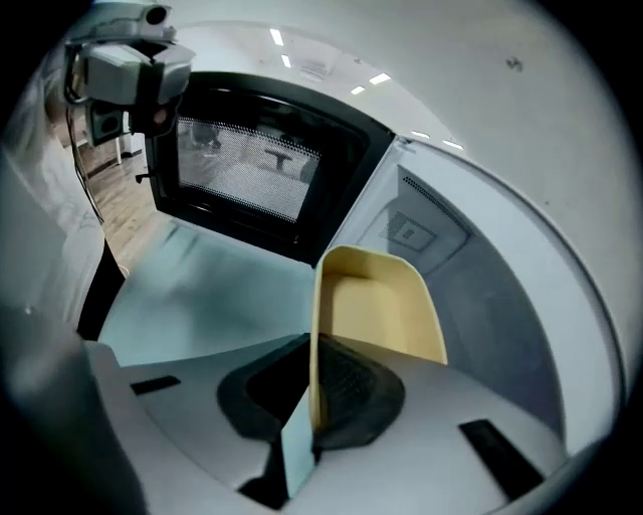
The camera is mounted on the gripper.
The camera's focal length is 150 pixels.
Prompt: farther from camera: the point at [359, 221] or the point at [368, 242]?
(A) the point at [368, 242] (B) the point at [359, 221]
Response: (A) the point at [368, 242]

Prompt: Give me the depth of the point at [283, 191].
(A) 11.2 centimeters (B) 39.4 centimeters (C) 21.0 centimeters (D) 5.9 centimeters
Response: (C) 21.0 centimeters

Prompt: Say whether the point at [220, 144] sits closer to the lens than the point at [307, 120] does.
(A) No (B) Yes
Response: (A) No

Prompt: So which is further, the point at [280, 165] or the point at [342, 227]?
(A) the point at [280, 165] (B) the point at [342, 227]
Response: (B) the point at [342, 227]

